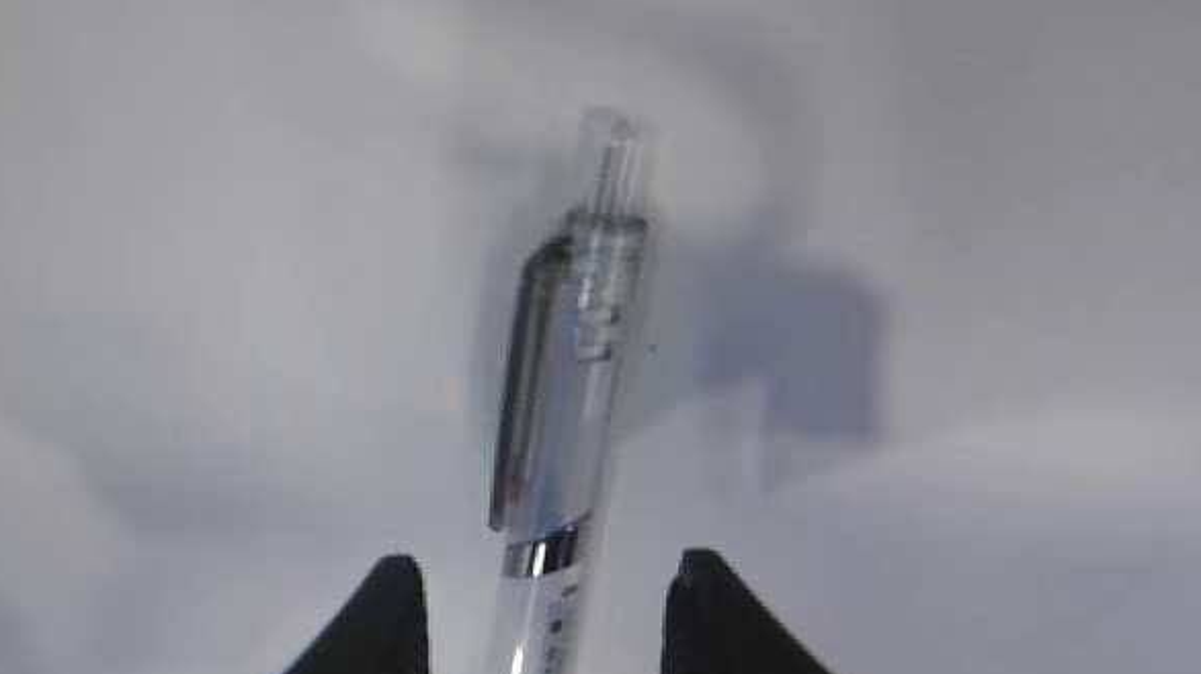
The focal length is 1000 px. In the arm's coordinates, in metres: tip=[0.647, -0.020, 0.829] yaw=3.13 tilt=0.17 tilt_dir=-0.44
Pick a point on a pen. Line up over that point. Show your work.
Pen: pixel (558, 533)
Spot straight below the gripper: (559, 498)
Offset right in the picture ≈ 0.000 m
Offset up in the picture ≈ -0.005 m
Picture right, in the arm's axes = (cos(yaw), sin(yaw)) = (cos(3.13), sin(3.13)) = (-1.000, 0.012)
Picture up, in the arm's axes = (-sin(yaw), cos(yaw)) = (-0.012, -1.000)
Move = offset right · picture right + offset up · picture up = 0.000 · (-1.000, 0.012) + (-0.005) · (-0.012, -1.000) = (0.000, 0.005) m
New position = tip + move = (0.647, -0.020) + (0.000, 0.005) = (0.647, -0.015) m
Length of the move = √(0.000² + 0.005²) = 0.005 m
Lined up already (within 0.02 m)? 0.005 < 0.02, so yes
